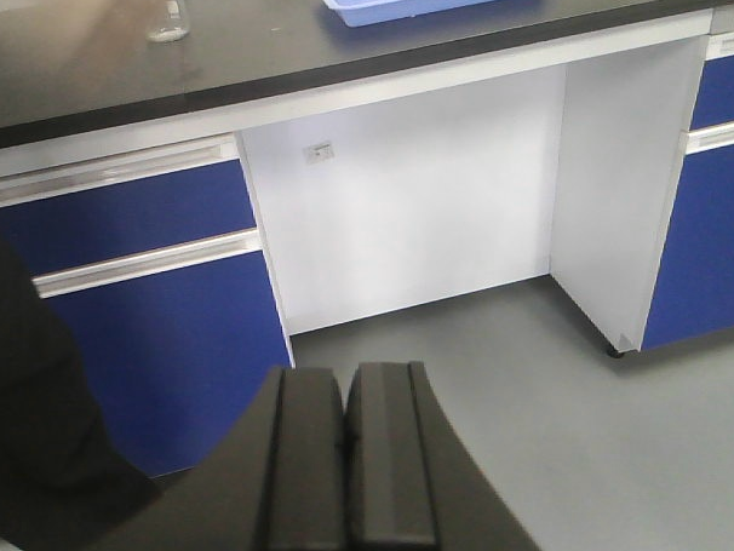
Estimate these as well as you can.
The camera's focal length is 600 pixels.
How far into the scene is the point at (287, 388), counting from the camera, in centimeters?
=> 10.5 centimeters
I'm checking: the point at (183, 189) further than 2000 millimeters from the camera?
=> No
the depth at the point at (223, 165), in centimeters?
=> 75.3 centimeters
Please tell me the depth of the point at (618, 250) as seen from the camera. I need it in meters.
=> 1.154 meters
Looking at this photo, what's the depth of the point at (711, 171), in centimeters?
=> 94.8 centimeters
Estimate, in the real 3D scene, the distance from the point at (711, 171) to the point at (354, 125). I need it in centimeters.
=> 59.7 centimeters
